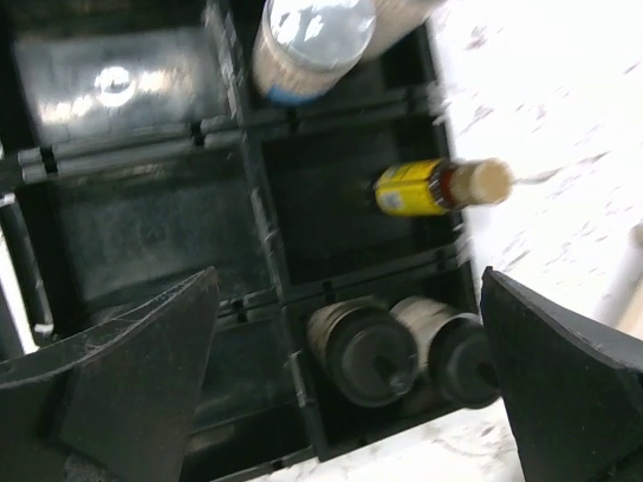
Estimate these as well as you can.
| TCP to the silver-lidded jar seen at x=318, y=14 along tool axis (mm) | 158 |
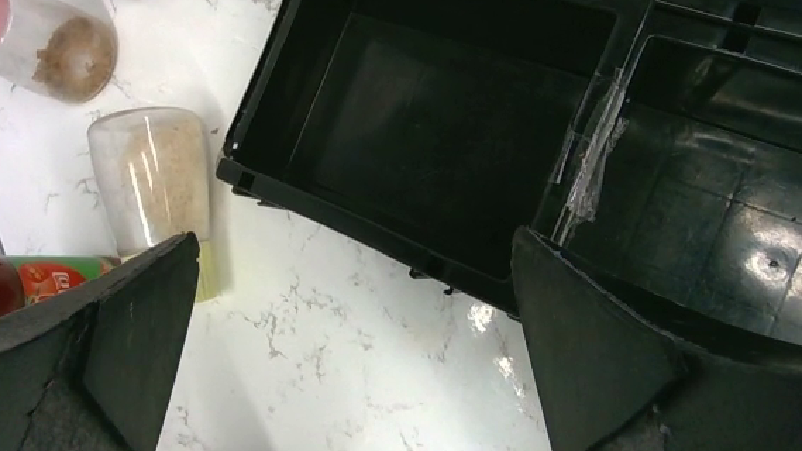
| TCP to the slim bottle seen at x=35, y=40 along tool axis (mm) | 189 |
